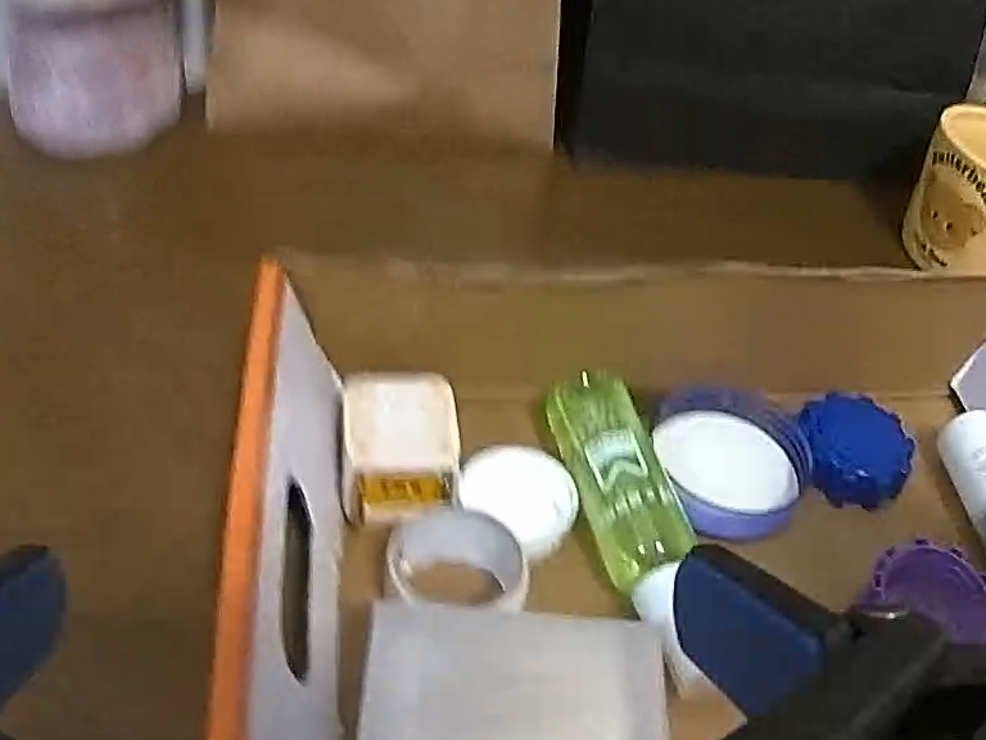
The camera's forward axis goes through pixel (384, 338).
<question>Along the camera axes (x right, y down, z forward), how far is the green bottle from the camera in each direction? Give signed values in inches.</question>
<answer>3.2, 2.1, 12.5</answer>
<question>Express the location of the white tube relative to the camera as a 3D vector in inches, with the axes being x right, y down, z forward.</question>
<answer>9.5, 2.4, 12.7</answer>
